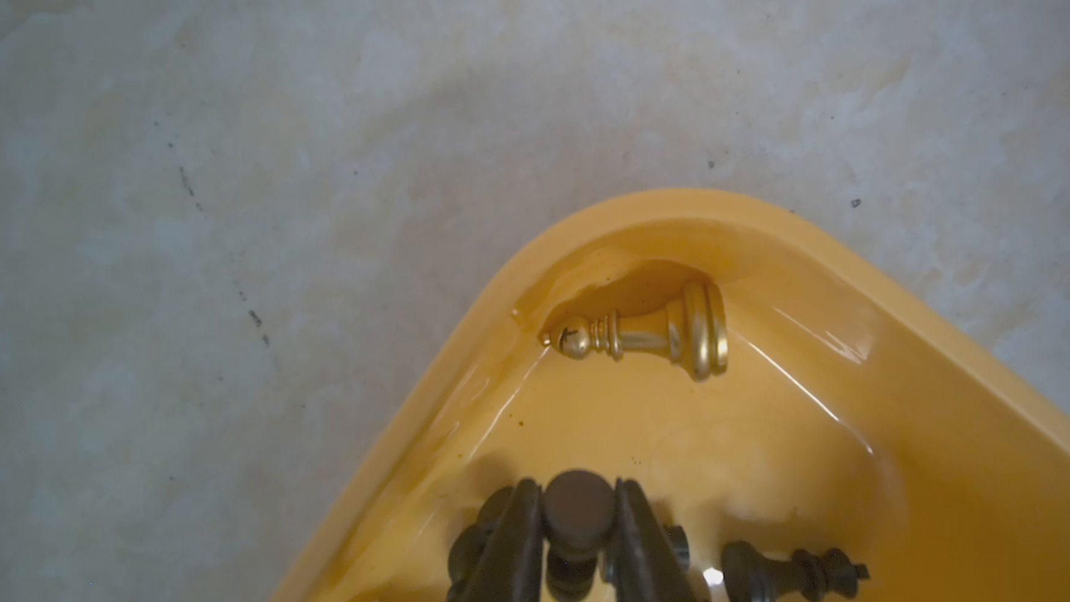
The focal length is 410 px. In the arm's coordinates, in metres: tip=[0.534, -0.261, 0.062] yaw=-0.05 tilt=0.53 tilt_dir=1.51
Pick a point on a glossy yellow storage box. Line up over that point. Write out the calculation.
Glossy yellow storage box: pixel (866, 439)
Spot straight below the gripper: (562, 485)
Error right in the image: about 0.101 m
Error up in the image: about -0.005 m (as if seen from straight overhead; perspective puts the point's pixel above the landing spot)
Image right, in the arm's axes = (cos(yaw), sin(yaw)) = (cos(-0.05), sin(-0.05)) = (0.999, -0.050)
Image up, in the arm's axes = (-sin(yaw), cos(yaw)) = (0.050, 0.999)
Move = error right * image right + error up * image up = 0.101 * (0.999, -0.050) + (-0.005) * (0.050, 0.999) = (0.101, -0.010) m
Goal = tip + move = (0.534, -0.261) + (0.101, -0.010) = (0.635, -0.271) m
Distance to move = sqrt(0.101^2 + (-0.010)^2) = 0.101 m
Already lined up (within 0.02 m)? 0.101 >= 0.02, so no
